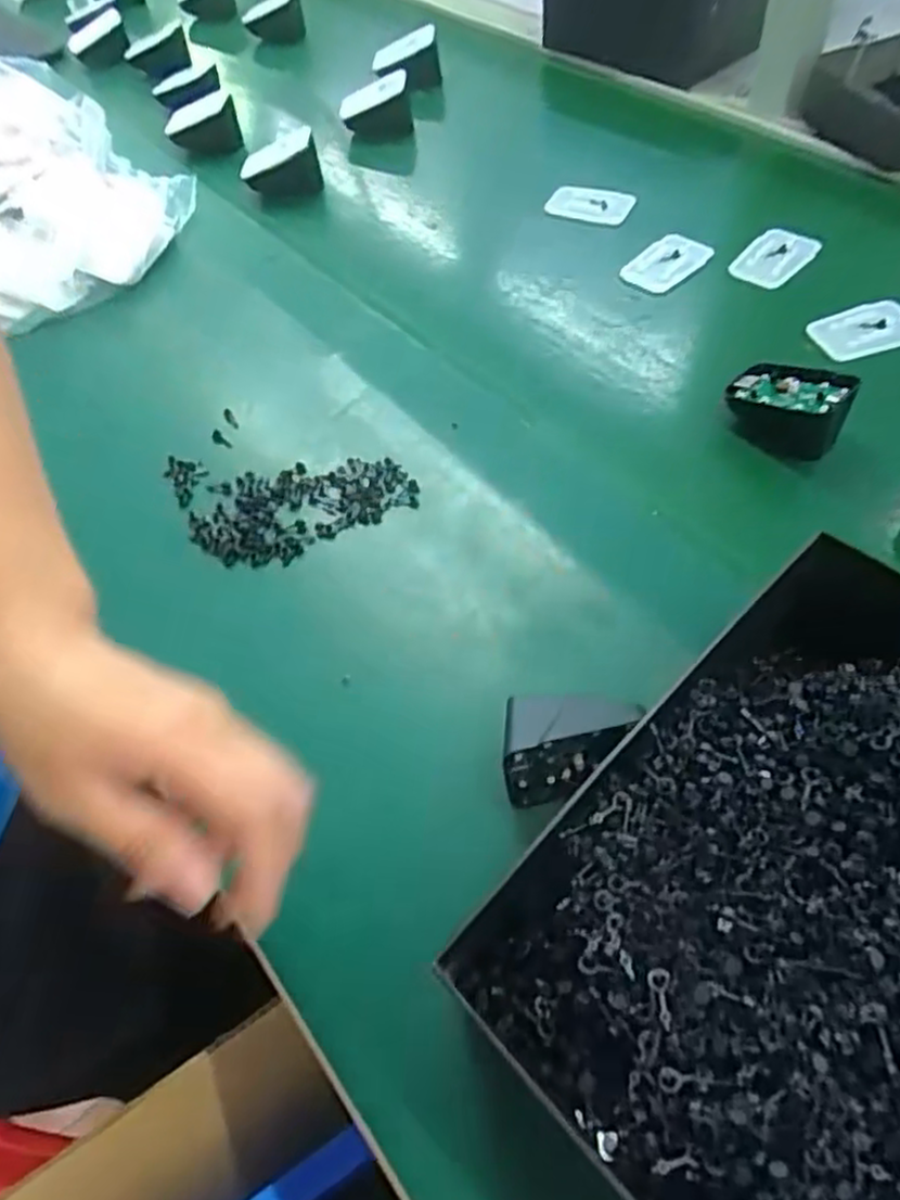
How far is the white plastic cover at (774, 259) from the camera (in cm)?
56.8
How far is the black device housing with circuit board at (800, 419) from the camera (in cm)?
46.1
